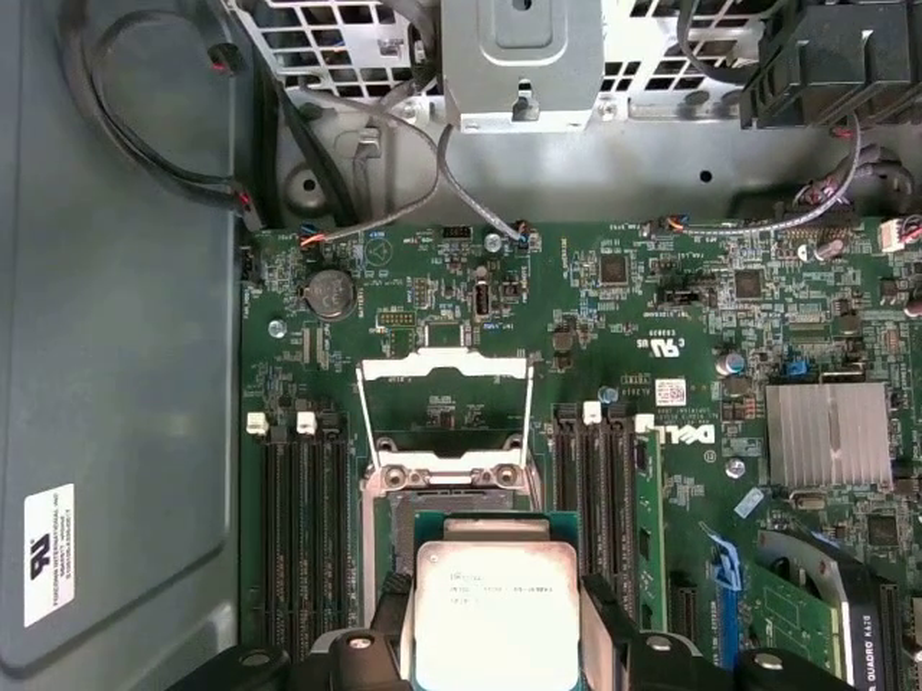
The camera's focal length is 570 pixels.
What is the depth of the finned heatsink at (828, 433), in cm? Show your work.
Actual span ≈ 4.1 cm
Opposite edges: (826, 383), (830, 484)
Apparent span = √((830 − 826)² + (484 − 383)²) = 101 px
Distance = focal length × actual span ÷ apparent span = 570 × 4.1 ÷ 101 = 23.1 cm
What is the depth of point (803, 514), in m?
0.239
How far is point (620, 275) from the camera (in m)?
0.247
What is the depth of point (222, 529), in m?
0.233
